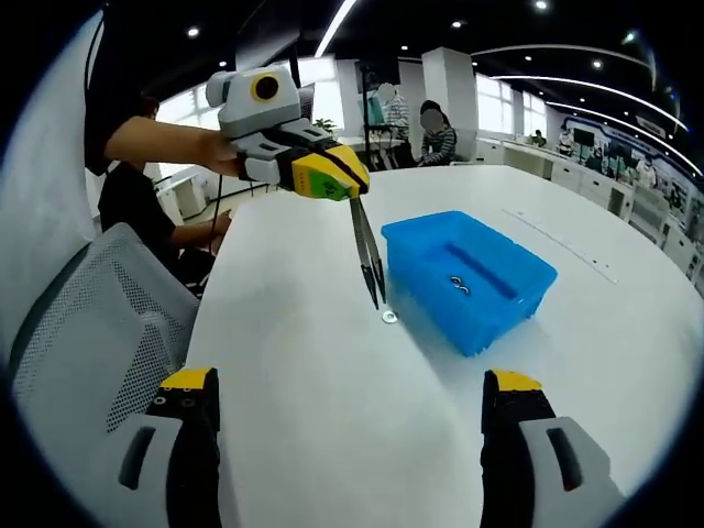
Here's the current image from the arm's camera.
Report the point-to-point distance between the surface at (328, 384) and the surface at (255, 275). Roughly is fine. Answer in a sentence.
The distance separating the surface at (328, 384) and the surface at (255, 275) is roughly 195 mm.

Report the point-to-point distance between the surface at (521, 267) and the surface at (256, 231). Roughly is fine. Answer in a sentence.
The distance separating the surface at (521, 267) and the surface at (256, 231) is roughly 441 mm.

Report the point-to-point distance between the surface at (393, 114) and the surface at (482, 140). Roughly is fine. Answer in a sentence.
The distance separating the surface at (393, 114) and the surface at (482, 140) is roughly 1867 mm.

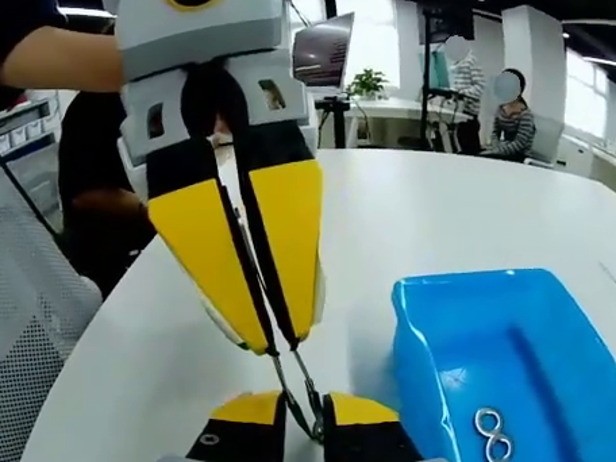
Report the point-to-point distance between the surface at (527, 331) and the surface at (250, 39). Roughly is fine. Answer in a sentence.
The distance separating the surface at (527, 331) and the surface at (250, 39) is roughly 244 mm.

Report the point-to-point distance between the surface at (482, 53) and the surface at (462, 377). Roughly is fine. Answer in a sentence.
The distance separating the surface at (482, 53) and the surface at (462, 377) is roughly 4786 mm.

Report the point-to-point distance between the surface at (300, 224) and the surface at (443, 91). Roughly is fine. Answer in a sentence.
The distance separating the surface at (300, 224) and the surface at (443, 91) is roughly 1828 mm.

